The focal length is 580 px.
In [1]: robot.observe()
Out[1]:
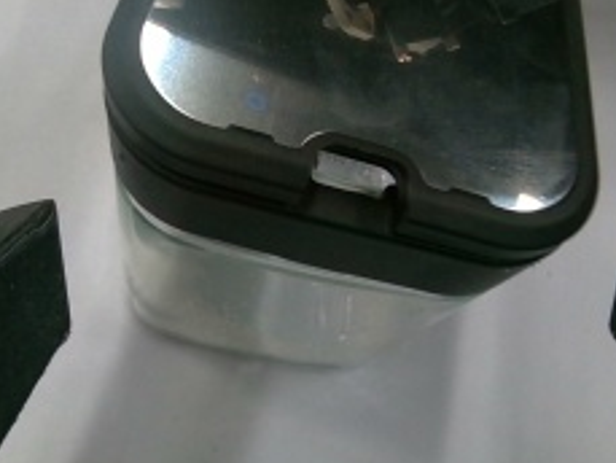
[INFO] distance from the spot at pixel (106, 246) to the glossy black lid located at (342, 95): 9.1 centimetres.
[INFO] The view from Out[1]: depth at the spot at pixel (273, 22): 9.1 centimetres.
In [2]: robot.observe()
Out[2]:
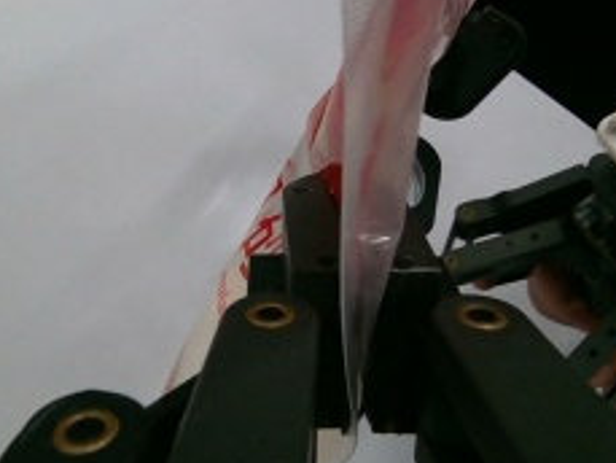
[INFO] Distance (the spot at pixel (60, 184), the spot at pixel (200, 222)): 8.2 centimetres.
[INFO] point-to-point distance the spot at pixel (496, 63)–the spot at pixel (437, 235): 15.0 centimetres.
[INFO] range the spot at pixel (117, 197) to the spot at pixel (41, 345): 9.5 centimetres.
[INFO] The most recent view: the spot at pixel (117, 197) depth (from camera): 33.1 centimetres.
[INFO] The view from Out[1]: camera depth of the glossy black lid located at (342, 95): 8.7 centimetres.
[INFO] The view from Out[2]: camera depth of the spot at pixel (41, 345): 27.5 centimetres.
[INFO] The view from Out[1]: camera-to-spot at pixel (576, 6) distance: 11.1 centimetres.
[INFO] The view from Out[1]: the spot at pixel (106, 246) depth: 15.3 centimetres.
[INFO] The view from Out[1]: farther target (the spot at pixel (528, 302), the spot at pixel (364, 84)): The spot at pixel (528, 302).
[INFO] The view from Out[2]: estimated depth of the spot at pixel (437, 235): 41.8 centimetres.
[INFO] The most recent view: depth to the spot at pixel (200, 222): 34.6 centimetres.
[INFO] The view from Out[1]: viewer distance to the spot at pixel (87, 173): 16.0 centimetres.
